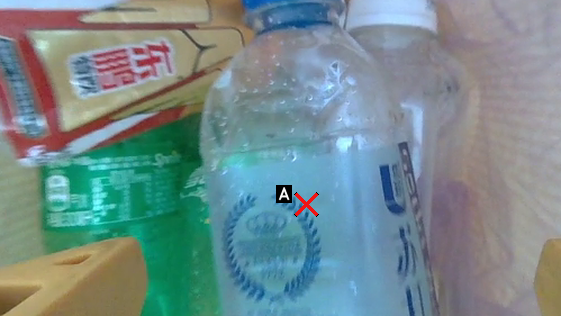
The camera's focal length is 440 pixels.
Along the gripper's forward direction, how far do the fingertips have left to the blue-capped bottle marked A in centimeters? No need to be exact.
2
